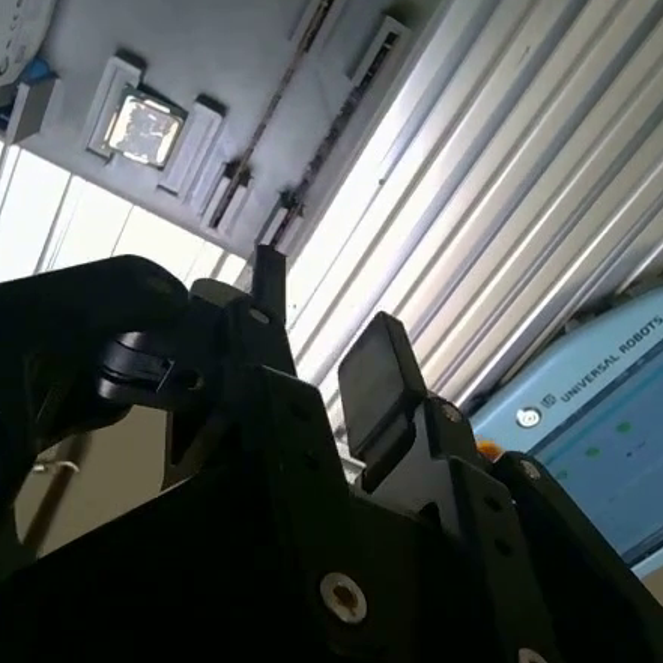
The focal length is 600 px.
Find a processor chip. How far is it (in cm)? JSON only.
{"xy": [143, 133], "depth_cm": 32.6}
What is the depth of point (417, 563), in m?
0.078
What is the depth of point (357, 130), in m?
0.333
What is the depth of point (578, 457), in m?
0.428
